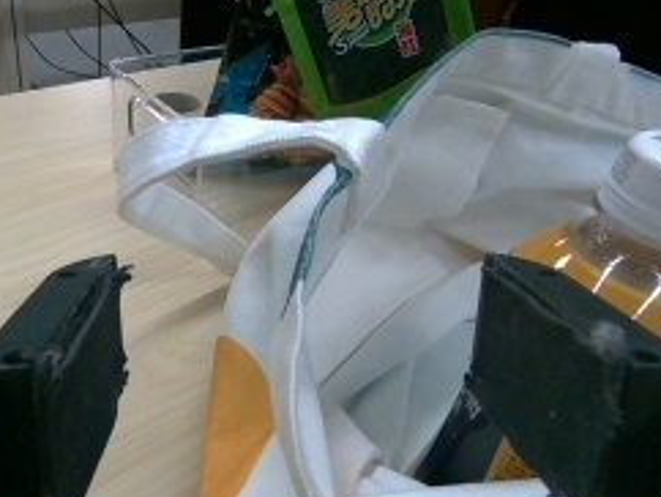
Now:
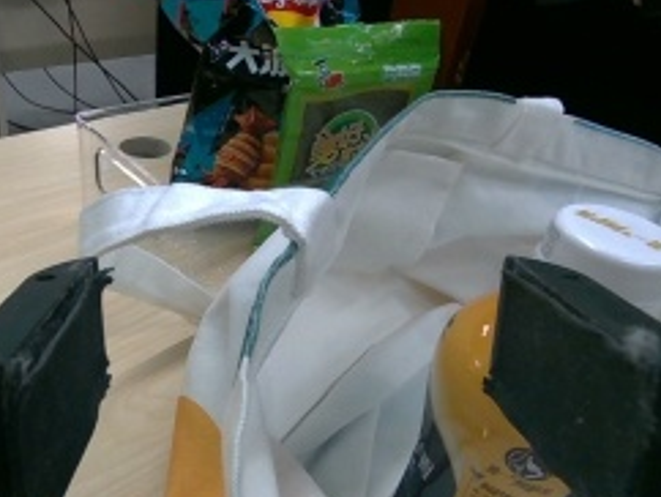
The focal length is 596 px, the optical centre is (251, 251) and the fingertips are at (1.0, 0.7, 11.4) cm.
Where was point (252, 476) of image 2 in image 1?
[303, 410]
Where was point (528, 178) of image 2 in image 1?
[577, 130]
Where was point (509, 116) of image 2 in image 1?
[562, 60]
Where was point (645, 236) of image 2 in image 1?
out of view
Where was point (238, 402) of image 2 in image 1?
[290, 333]
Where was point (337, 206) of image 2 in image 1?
[389, 140]
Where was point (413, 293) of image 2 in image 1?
[449, 250]
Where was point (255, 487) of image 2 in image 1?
[305, 420]
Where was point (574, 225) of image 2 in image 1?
[654, 148]
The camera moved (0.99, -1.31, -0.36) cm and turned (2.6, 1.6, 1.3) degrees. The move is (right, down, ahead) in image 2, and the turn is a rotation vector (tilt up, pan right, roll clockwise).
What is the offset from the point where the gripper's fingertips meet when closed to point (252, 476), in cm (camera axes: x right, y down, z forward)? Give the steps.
Match in image 1: (303, 410)
Lens distortion: small
With the camera's turn undone = (303, 410) rotated by (-2.6, -1.6, -1.3) degrees = (291, 438)
Disparity in x = 291 - 252 = 39 px
Pixels from centre = 291 - 251 = 40 px
Depth = (focal length * move right - pixels from centre * move ahead) / disparity = (596 * 0.99 - 40 * (-0.36)) / 39 = (590.04 - (-14.4)) / 39 = 604.44 / 39 = 15.5 cm
Right of the camera = (x - centre x) * depth / focal length = (252 - 251) * 15.5 / 596 = 0.0 cm
Down from the camera = (y - centre y) * depth / focal length = (476 - 251) * 15.5 / 596 = 5.9 cm
From the fingertips = (right, down, depth) - fingertips = (0.0, 5.9, 15.5) - (1.0, 0.7, 11.4) = (-1.0, 5.2, 4.1) cm
Between the fingers? no
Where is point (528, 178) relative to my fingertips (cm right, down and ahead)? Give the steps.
Match in image 1: (577, 130)
Lens distortion: small
With the camera's turn undone = (577, 130) rotated by (-2.6, -1.6, -1.3) degrees = (551, 152)
Disparity in y = 152 - 178 = -26 px
Pixels from centre = 152 - 251 = -99 px
Depth = (focal length * move down - pixels from centre * move ahead) / disparity = (596 * (-1.31) - (-99) * (-0.36)) / (-26) = (-780.76 - 35.64) / (-26) = -816.4 / (-26) = 31.4 cm
Right of the camera = (x - centre x) * depth / focal length = (528 - 251) * 31.4 / 596 = 14.6 cm
Down from the camera = (y - centre y) * depth / focal length = (178 - 251) * 31.4 / 596 = -3.8 cm
From the fingertips = (right, down, depth) - fingertips = (14.6, -3.8, 31.4) - (1.0, 0.7, 11.4) = (13.6, -4.5, 20.0) cm
Between the fingers? no
